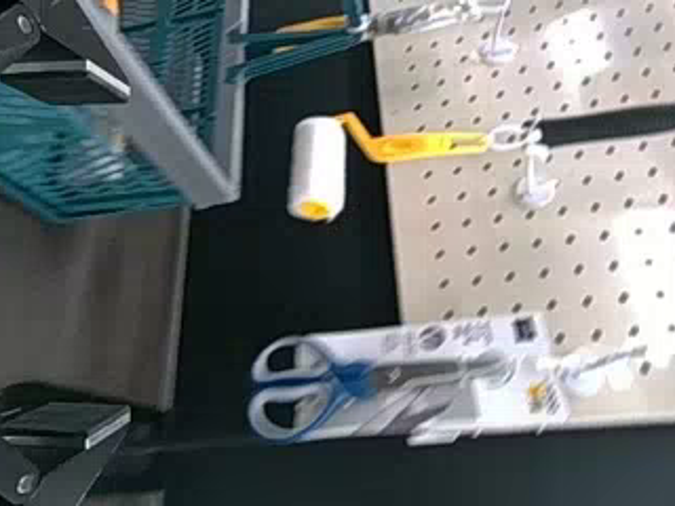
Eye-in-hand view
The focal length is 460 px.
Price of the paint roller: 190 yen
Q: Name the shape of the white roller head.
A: A cylinder
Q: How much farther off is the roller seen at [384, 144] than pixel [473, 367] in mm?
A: Approx. 57 mm
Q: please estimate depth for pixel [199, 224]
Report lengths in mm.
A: Approx. 588 mm
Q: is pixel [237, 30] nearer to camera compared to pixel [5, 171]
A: No
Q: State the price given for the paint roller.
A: 190 yen
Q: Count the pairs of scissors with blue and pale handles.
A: One pair
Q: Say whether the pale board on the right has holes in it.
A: Yes, it does
